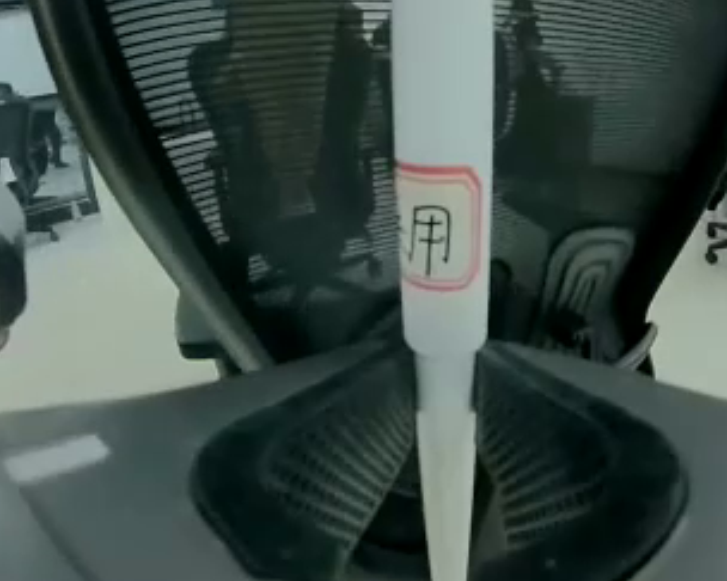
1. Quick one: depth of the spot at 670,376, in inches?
About 36.4 inches from the camera.
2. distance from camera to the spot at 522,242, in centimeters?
Around 23.4 centimeters.
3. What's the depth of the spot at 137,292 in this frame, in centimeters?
Somewhere near 177.6 centimeters.
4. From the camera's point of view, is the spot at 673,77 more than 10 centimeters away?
Yep.
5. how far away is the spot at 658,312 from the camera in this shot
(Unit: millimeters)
I'd say 1159 millimeters.
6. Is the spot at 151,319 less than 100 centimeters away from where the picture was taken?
Nope.
